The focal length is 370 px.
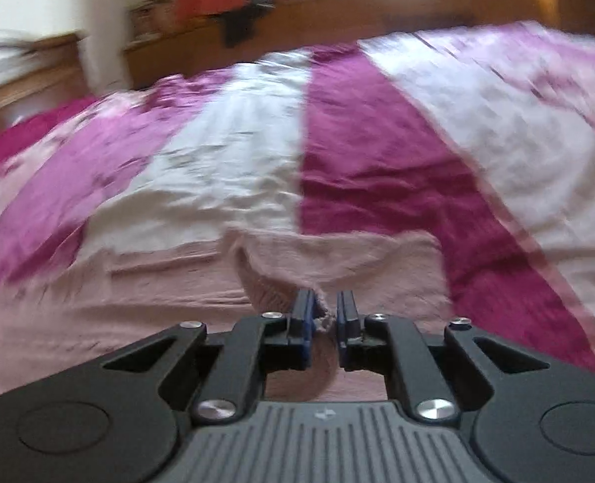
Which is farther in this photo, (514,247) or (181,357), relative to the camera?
(514,247)

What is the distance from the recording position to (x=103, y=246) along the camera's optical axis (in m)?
0.38

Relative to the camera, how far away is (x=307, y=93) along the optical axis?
727mm

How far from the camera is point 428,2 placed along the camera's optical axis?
71.63 inches

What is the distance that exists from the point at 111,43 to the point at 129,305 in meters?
2.42

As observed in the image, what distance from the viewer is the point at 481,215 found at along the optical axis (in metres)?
0.29

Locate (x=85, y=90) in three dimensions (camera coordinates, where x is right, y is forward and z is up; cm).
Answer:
(-110.7, 156.6, 74.1)

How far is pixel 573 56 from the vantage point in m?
0.64

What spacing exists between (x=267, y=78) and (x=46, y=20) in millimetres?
1428

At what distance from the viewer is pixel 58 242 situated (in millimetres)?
437

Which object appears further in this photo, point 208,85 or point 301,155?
point 208,85

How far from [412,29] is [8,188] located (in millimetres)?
2188

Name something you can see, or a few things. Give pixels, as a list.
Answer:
- cardigan (154,298)

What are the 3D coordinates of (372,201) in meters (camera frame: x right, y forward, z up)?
(0.072, 0.352, 0.038)

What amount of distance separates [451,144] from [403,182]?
100 millimetres

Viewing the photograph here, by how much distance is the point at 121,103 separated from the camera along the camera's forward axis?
1.22 m

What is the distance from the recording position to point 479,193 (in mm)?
314

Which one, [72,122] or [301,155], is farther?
[72,122]
